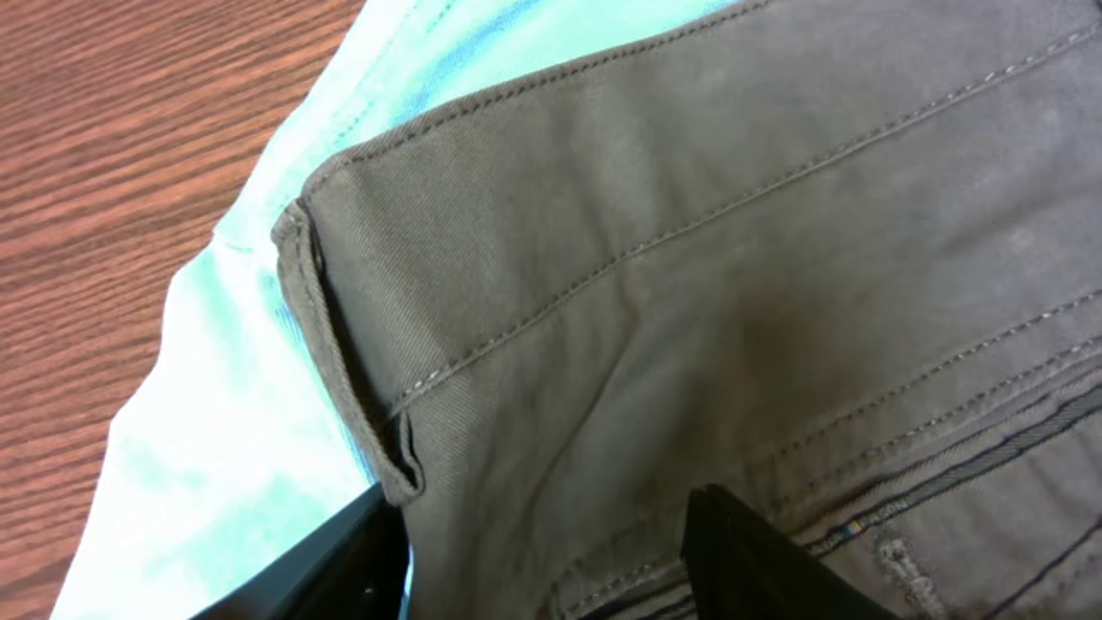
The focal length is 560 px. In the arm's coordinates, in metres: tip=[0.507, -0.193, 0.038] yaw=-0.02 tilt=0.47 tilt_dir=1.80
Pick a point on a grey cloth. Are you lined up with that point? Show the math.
Grey cloth: pixel (713, 260)
Going straight down, the gripper lands at: (560, 473)
Offset right in the image: about 0.033 m
Offset up in the image: about 0.046 m
Image right, in the arm's axes = (cos(yaw), sin(yaw)) = (cos(-0.02), sin(-0.02)) = (1.000, -0.020)
Image up, in the arm's axes = (-sin(yaw), cos(yaw)) = (0.020, 1.000)
Move = offset right * image right + offset up * image up = 0.033 * (1.000, -0.020) + 0.046 * (0.020, 1.000) = (0.034, 0.045) m
Goal = tip + move = (0.507, -0.193) + (0.034, 0.045) = (0.541, -0.148) m
Length of the move = sqrt(0.034^2 + 0.045^2) = 0.056 m
Lined up (within 0.02 m)? 0.056 >= 0.02, so no
